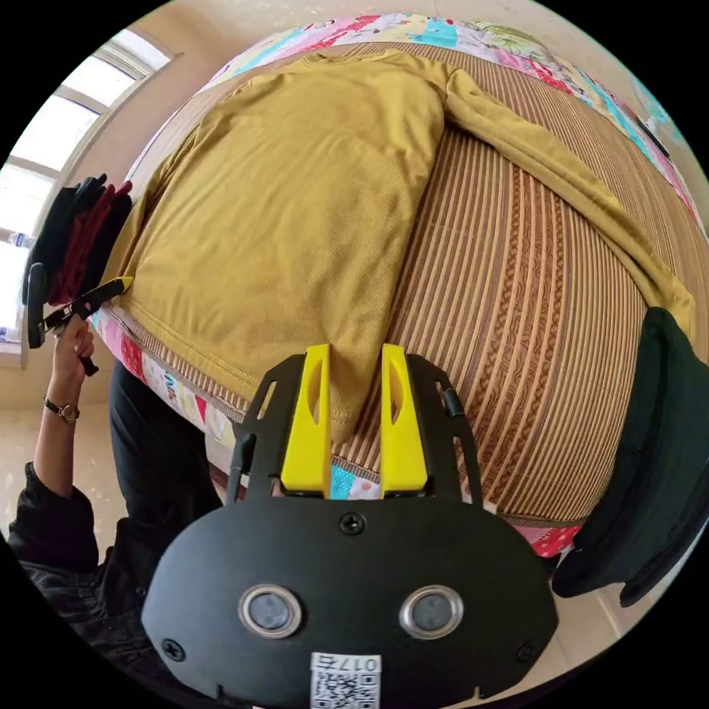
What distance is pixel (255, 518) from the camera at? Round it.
It's 4cm away.

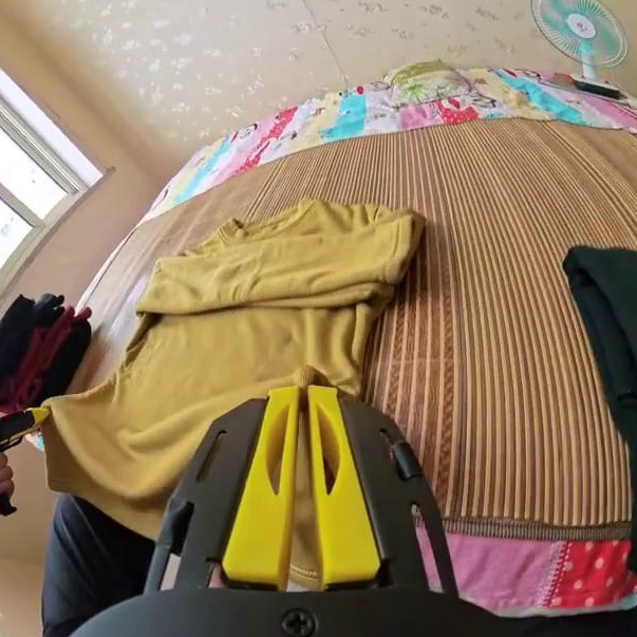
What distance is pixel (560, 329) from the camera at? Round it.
It's 24cm away.

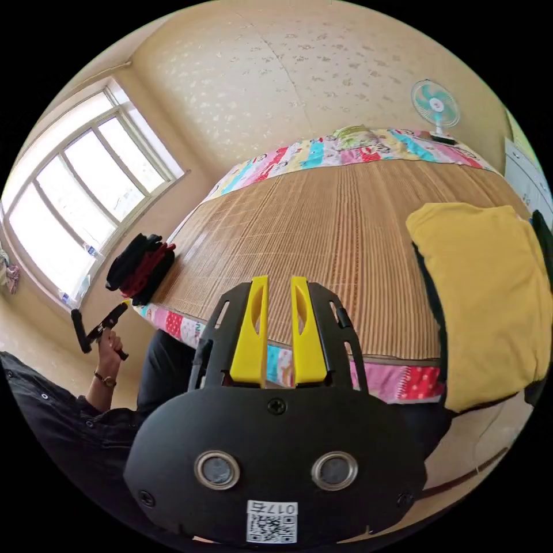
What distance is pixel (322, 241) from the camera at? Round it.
It's 42cm away.

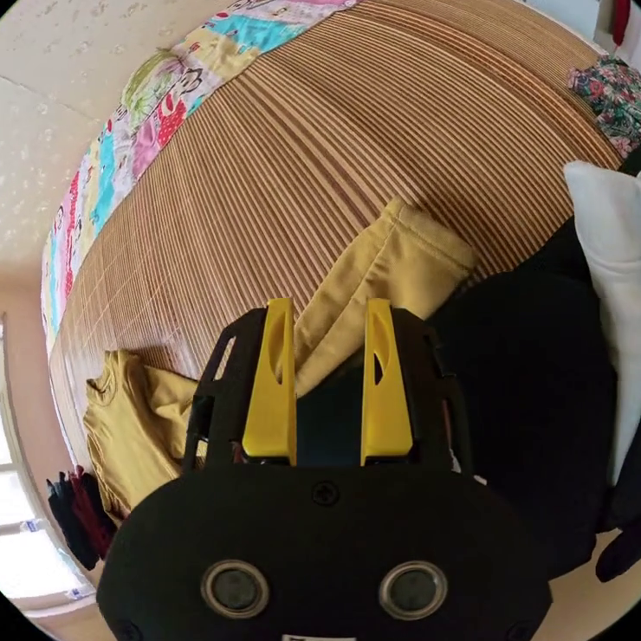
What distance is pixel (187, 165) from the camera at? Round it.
It's 36cm away.

